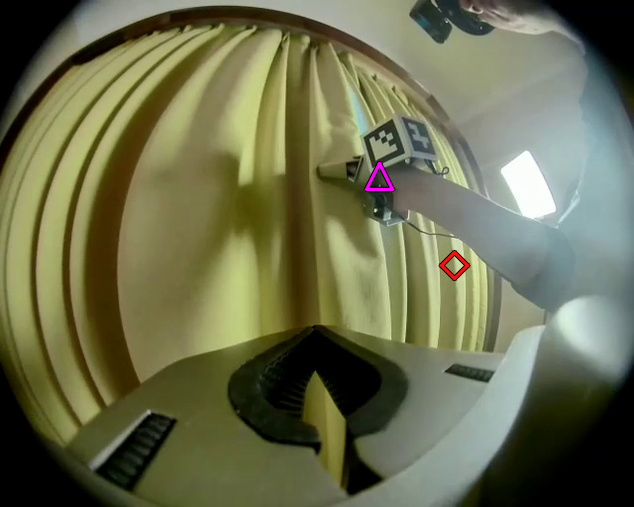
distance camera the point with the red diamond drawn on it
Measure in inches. 17.1
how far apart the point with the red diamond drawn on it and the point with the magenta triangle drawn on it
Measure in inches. 19.9
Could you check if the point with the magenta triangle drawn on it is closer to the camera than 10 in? yes
